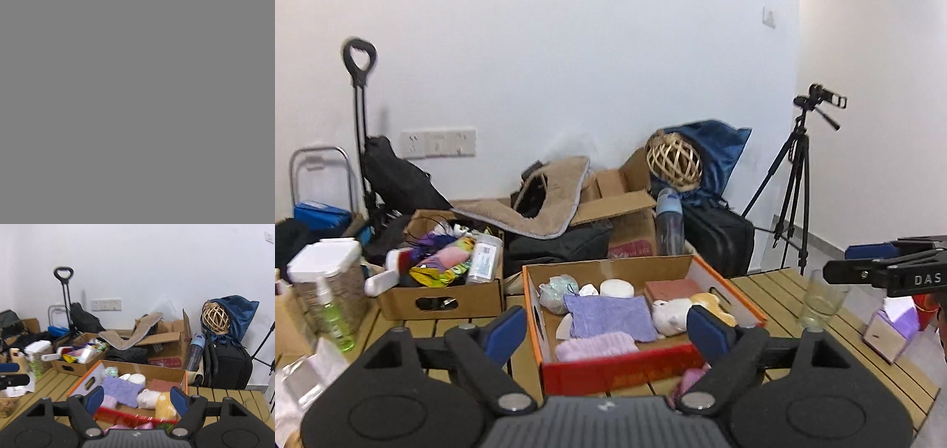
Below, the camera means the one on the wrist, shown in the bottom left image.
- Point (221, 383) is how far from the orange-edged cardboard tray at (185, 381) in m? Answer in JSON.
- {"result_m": 0.370}
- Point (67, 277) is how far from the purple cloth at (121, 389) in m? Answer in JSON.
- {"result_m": 0.833}
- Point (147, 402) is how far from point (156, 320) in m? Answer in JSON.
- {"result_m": 0.467}
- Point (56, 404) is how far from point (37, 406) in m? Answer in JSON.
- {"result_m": 0.013}
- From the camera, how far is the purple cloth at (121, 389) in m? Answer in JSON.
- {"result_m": 0.439}
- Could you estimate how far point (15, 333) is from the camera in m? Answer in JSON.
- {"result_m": 1.195}
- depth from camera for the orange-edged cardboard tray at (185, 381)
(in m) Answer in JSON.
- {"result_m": 0.426}
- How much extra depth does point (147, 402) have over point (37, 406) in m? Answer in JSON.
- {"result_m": 0.313}
